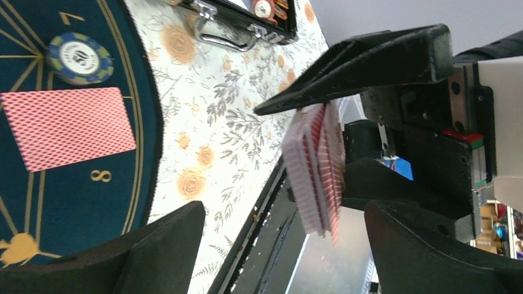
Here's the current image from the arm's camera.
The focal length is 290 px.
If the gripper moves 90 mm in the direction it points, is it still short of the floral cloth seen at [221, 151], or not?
Yes.
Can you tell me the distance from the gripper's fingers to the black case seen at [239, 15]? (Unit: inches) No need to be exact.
I estimate 13 in.
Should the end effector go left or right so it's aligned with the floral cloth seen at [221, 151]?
Hmm, left.
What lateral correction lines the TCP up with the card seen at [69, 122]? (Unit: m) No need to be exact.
Estimate: 0.19 m to the left.
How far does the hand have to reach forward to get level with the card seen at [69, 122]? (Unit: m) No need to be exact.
It's 0.11 m.
